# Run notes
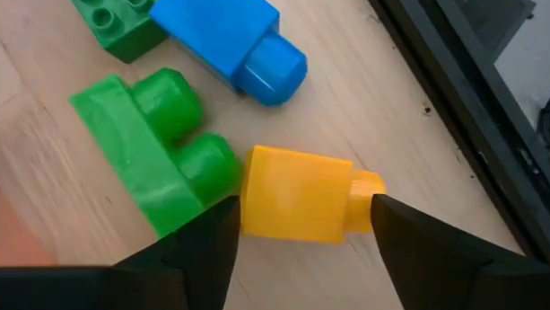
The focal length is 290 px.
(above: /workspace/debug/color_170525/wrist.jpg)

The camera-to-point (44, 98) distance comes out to 13.3 cm.
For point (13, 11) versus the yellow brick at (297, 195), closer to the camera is the yellow brick at (297, 195).
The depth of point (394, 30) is 13.0 cm.
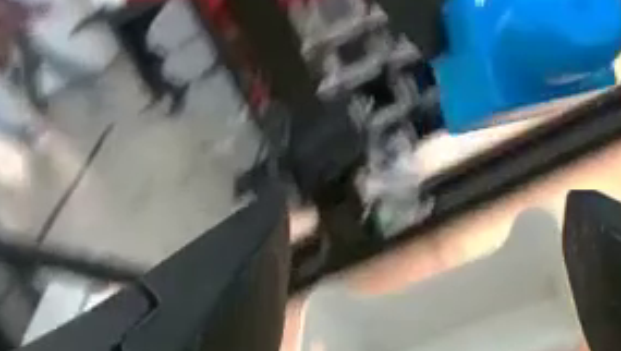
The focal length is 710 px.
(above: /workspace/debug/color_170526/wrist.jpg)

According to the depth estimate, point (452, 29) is 17.5 cm from the camera.
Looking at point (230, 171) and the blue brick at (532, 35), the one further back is point (230, 171).
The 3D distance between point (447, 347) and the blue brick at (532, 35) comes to 42.1 cm.
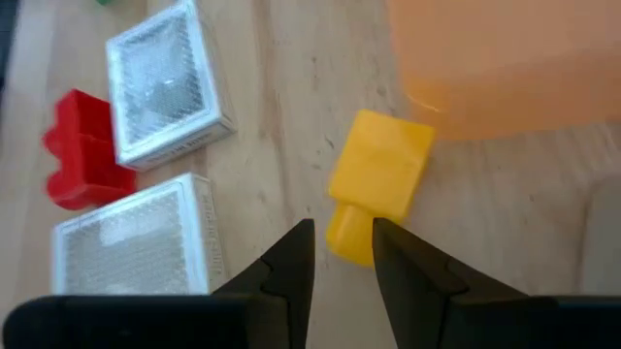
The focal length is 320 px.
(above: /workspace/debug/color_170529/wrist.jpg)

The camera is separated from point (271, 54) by 18.4 cm.
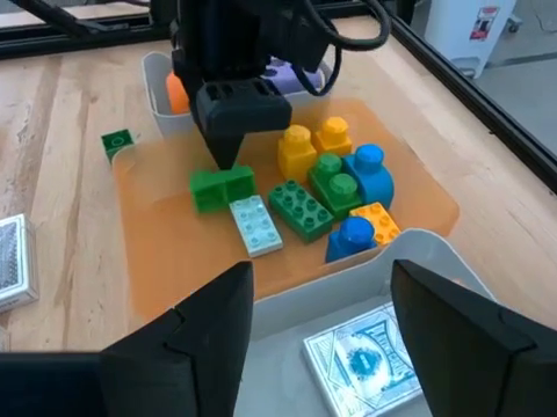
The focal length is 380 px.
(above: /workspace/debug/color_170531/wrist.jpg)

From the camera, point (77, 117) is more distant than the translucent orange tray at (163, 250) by 14.1 cm.
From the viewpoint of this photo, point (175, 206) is 38.6 cm away.
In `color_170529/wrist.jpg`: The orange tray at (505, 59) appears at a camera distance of 14.4 cm.
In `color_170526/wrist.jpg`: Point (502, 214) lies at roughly 64.8 cm from the camera.
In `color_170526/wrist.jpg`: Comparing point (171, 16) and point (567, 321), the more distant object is point (171, 16).
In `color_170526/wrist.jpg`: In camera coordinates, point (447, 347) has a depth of 53.5 cm.
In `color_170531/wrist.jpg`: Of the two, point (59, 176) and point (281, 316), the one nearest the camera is point (281, 316).
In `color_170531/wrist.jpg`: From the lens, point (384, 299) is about 31.1 cm away.
